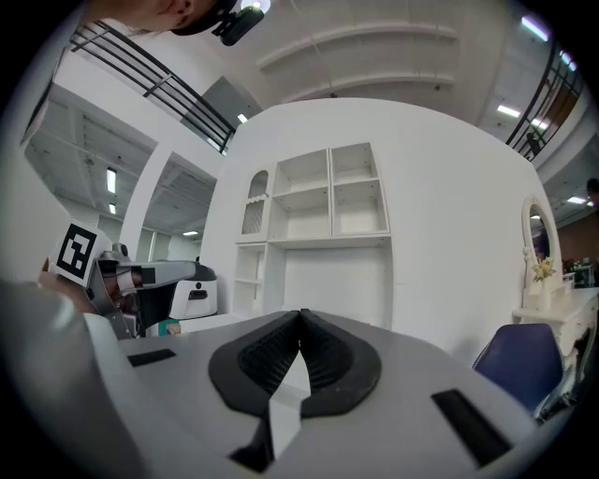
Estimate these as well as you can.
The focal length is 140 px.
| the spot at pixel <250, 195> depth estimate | 1015 millimeters |
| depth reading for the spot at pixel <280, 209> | 1002 millimeters |
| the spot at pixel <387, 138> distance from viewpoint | 897 millimeters |
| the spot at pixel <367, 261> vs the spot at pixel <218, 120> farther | the spot at pixel <218, 120> |
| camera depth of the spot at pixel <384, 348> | 51 millimeters |
